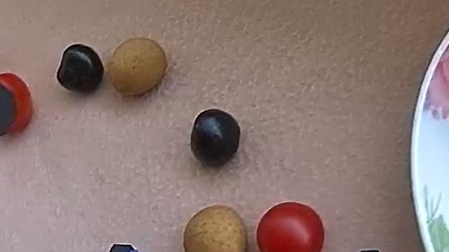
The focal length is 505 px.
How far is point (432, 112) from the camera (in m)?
0.170
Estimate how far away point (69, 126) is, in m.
0.255
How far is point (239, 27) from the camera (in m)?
0.246
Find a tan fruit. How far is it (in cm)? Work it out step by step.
Location: (215, 240)
Edges: (183, 242), (247, 242)
Size in the image = 247 - 183 = 64 px
Physical size ~ 2.5 cm
Distance from the camera = focal length * physical size / size in the image = 505 * 2.5 / 64 = 19.7 cm
